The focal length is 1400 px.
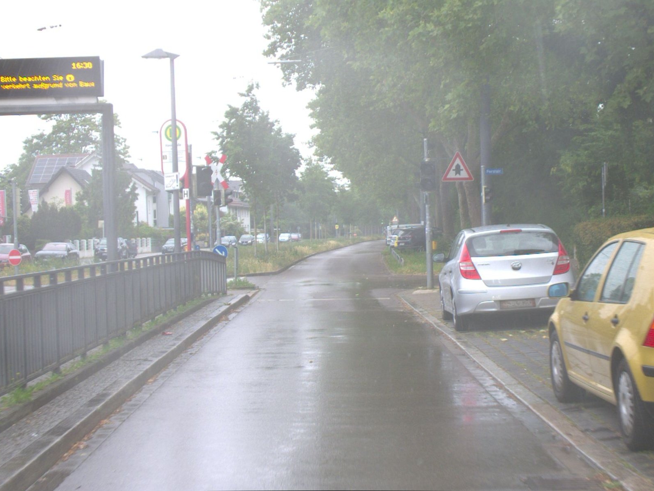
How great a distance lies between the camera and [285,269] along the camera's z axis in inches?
2045

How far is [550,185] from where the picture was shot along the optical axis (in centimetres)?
5873

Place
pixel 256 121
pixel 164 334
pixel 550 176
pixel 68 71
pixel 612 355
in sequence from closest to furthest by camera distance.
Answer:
pixel 612 355 → pixel 68 71 → pixel 164 334 → pixel 256 121 → pixel 550 176

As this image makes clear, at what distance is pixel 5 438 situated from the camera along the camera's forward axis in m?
9.56

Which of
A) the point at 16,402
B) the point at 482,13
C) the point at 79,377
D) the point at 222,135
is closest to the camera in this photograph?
the point at 16,402

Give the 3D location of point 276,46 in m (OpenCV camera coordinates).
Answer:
(-1.79, -6.94, 49.15)

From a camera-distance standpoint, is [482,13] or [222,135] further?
[222,135]

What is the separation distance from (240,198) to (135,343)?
33.3 metres

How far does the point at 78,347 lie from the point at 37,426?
279cm

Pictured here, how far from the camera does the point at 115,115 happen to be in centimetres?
1665

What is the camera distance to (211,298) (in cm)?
2647

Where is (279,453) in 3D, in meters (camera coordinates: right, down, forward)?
(-0.33, 1.43, 9.73)

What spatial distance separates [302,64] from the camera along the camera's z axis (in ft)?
176

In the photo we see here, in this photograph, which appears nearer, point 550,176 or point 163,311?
point 163,311

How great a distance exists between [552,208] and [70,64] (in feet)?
164

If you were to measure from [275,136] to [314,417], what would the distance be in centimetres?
4486

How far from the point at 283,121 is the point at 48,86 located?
3980cm

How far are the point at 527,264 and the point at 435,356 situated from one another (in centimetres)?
1568

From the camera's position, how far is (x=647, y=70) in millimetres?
25732

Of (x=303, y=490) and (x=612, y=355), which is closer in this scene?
(x=303, y=490)

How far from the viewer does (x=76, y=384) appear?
12558mm

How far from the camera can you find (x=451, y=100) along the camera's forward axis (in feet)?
103

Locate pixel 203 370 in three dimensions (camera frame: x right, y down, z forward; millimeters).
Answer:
(-1358, 1367, 15414)
